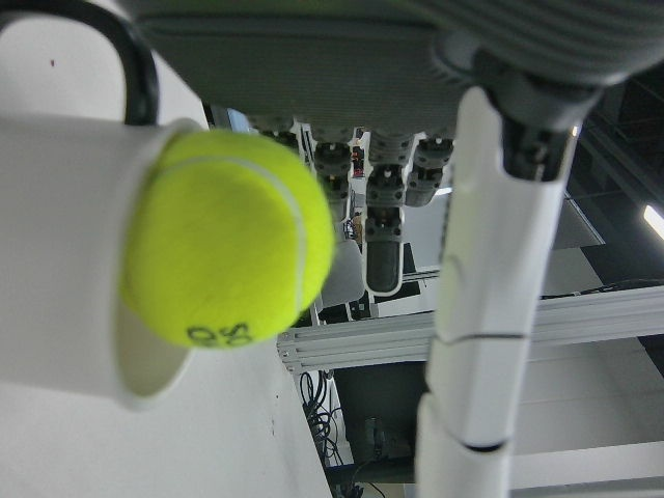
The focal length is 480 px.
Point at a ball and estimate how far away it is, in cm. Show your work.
Pixel: (229, 255)
Opposite edges: (215, 347), (245, 134)
Apparent span = sqrt((245 - 215)^2 + (347 - 134)^2) = 215 px
True span ≈ 6.1 cm
Depth = focal length * true span / apparent span = 480 * 6.1 / 215 = 13.6 cm
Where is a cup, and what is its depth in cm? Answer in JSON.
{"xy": [62, 259], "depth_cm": 12.3}
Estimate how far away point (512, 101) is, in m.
0.070
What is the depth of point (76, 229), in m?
0.123
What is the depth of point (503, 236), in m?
0.080
